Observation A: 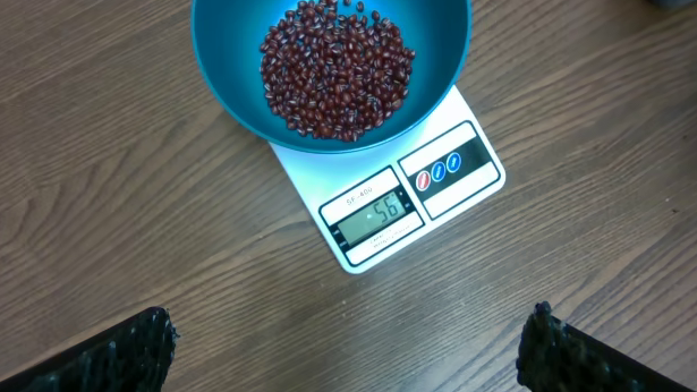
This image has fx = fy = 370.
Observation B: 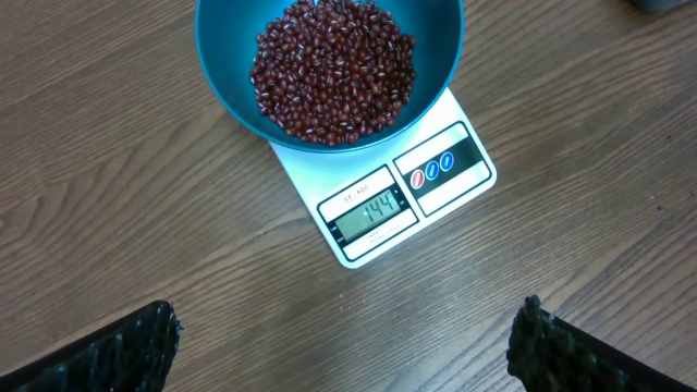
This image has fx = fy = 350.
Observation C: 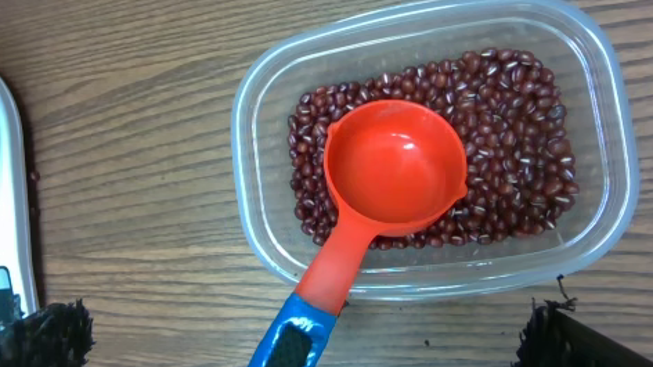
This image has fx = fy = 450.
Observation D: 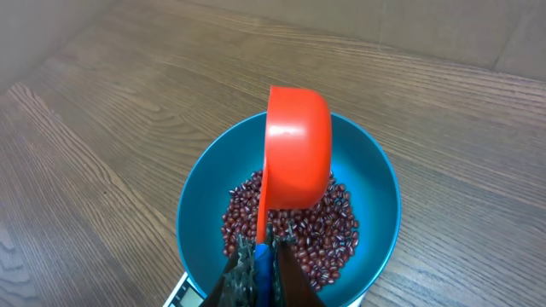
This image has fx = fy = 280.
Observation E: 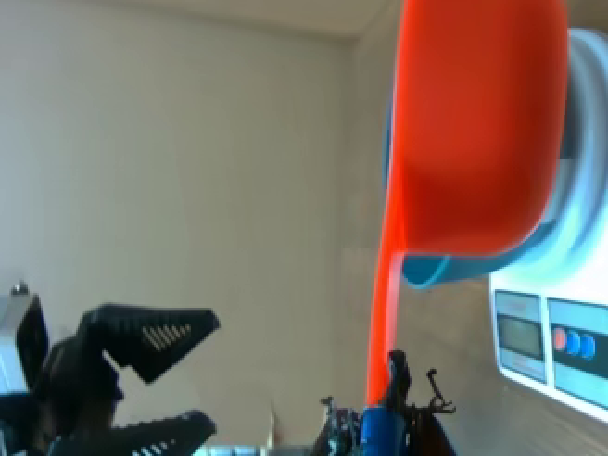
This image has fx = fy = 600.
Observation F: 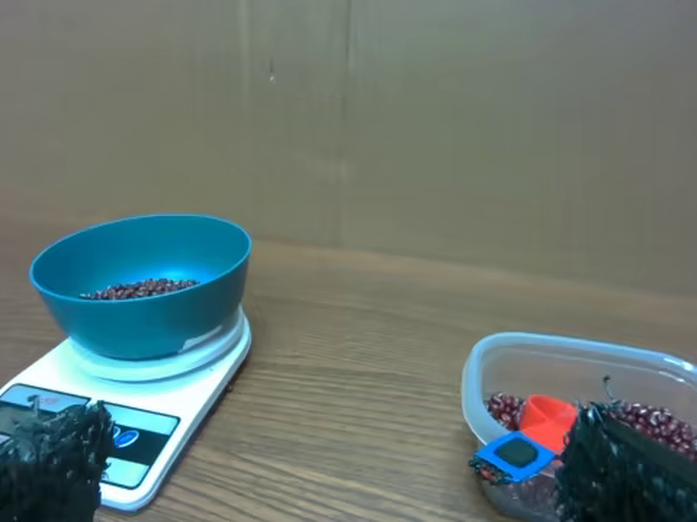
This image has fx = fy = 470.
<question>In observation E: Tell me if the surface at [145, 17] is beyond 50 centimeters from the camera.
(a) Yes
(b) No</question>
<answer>(a)</answer>
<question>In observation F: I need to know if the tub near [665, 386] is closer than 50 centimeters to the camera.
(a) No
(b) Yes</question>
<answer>(b)</answer>
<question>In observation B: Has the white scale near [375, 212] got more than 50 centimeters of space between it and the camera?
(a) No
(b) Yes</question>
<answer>(a)</answer>
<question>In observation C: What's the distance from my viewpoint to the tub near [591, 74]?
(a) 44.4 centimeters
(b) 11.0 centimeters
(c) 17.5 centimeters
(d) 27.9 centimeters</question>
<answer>(c)</answer>
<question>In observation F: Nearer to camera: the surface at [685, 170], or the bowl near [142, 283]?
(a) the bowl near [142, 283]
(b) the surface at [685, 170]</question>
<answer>(a)</answer>
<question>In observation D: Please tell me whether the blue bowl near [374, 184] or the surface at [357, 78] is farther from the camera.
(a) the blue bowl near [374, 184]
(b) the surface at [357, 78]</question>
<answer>(b)</answer>
